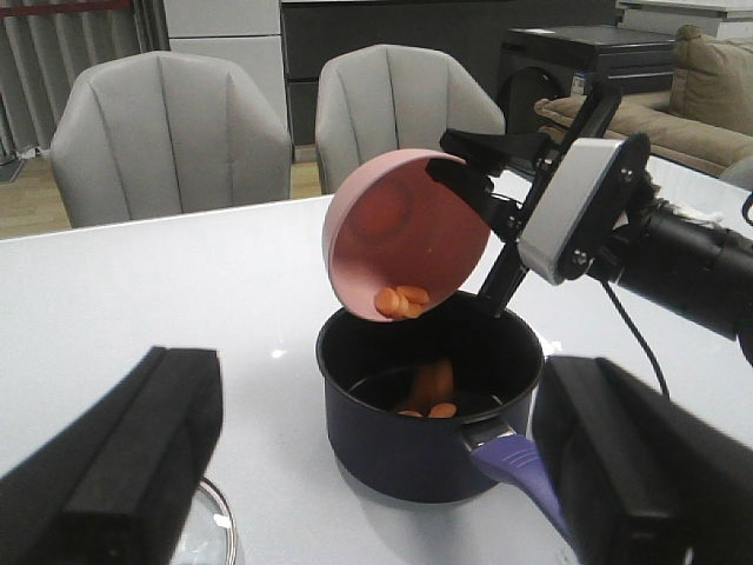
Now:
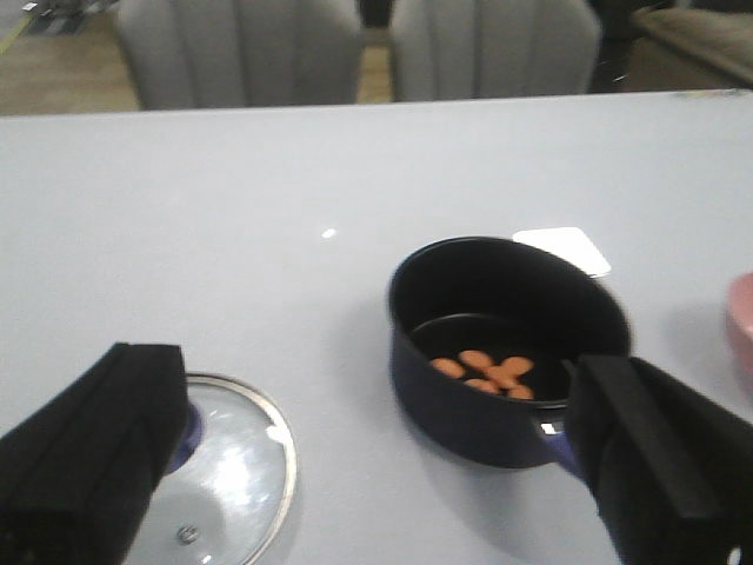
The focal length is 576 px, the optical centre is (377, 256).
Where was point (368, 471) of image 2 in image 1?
[311, 530]
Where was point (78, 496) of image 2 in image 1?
on the gripper
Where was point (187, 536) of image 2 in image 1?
out of view
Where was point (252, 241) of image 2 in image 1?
[186, 330]
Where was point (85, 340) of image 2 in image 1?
[13, 444]
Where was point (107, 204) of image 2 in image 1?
[37, 314]
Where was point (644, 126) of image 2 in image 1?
hidden
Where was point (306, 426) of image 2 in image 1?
[245, 496]
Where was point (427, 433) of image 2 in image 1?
[367, 483]
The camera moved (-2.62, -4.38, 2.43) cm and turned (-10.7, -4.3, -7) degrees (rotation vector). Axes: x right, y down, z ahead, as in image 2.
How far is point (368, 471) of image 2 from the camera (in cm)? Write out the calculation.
Same point in image 1: (311, 530)
Lens distortion: small
With the camera's turn undone = (311, 530) rotated by (10.7, 4.3, 7) degrees = (333, 400)
Shift in y = 400 - 471 = -71 px
Pixels from centre = 400 - 256 = 144 px
Depth = (focal length * move down - pixels from centre * move ahead) / shift = (576 * (-4.38) - 144 * 2.43) / (-71) = (-2522.88 - 349.92) / (-71) = -2872.8 / (-71) = 40.5 cm
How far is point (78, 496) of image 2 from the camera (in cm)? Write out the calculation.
Same point in image 1: it moves with the camera, so can't triangulate
Depth ~ 7.1 cm
